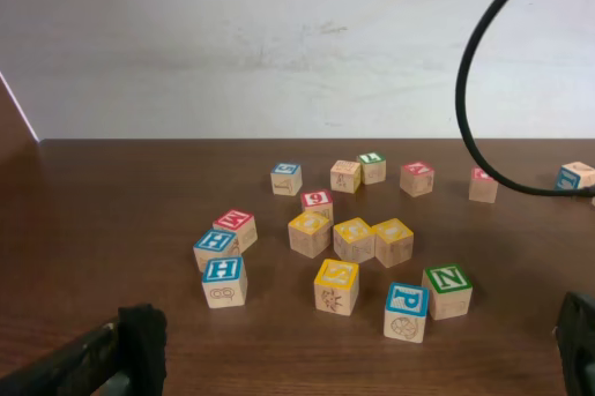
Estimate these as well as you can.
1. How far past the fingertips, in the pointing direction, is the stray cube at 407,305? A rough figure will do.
0.14 m in the pointing direction.
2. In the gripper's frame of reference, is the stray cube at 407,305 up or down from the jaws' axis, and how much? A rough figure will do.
The up/down move of the end effector in its own frame that lines it up with the stray cube at 407,305 is 0.13 m down.
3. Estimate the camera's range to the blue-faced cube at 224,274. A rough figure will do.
Looks like 0.31 m.
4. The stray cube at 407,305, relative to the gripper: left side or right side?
Right.
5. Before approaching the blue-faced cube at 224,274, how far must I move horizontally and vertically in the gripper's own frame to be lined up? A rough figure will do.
It's 0.10 m to the left and 0.13 m down.
